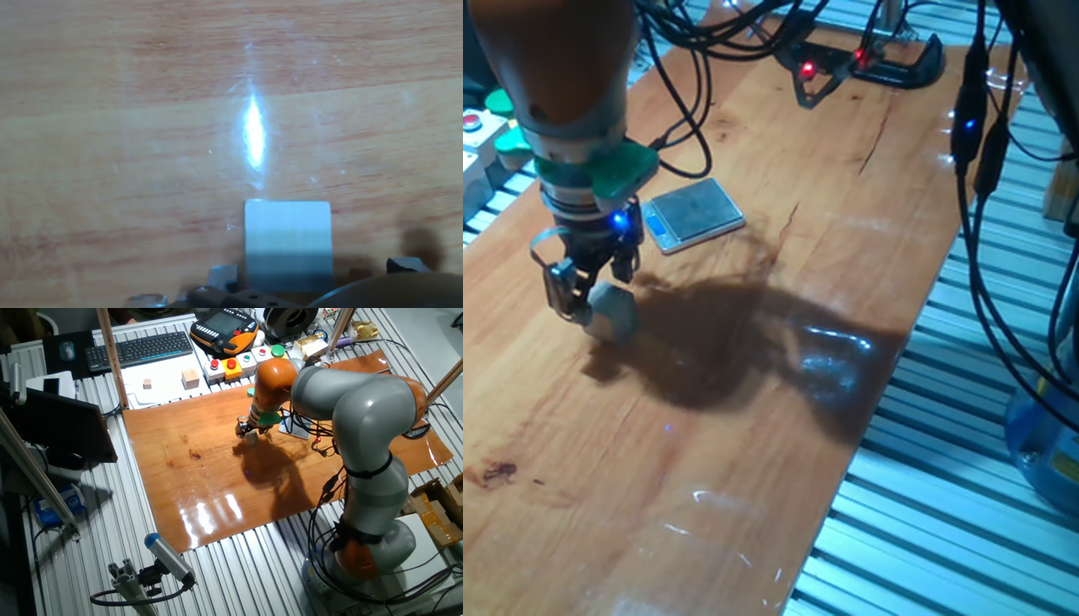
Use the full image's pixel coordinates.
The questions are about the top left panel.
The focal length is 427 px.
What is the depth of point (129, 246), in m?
0.292
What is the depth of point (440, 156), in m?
0.288
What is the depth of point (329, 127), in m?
0.292
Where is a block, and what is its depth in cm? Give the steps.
Pixel: (287, 243)
Opposite edges: (288, 201), (288, 292)
Span in the image = 292 - 201 = 91 px
Physical span ≈ 6.0 cm
Depth = focal length × physical span / span in the image = 427 × 6.0 / 91 = 28.2 cm
